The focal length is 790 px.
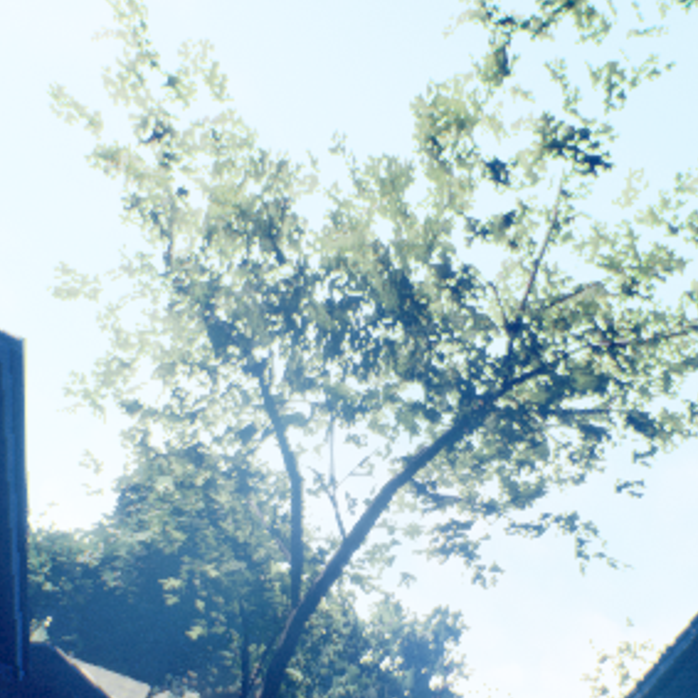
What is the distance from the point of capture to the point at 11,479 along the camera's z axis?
291 inches

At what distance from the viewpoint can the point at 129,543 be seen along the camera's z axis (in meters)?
61.9

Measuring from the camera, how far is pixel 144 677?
6677 cm

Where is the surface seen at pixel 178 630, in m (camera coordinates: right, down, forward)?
(-15.69, 26.00, 69.04)

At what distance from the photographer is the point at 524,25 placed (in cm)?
1715

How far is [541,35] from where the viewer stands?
56.3 ft

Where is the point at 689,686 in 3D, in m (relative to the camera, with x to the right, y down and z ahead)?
(6.64, 6.55, 14.19)

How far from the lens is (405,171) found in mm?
19606

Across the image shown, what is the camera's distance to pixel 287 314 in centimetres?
2033

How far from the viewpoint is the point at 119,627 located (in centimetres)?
6211

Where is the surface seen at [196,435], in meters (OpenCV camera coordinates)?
(-4.34, 2.61, 22.55)

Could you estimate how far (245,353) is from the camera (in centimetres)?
2388
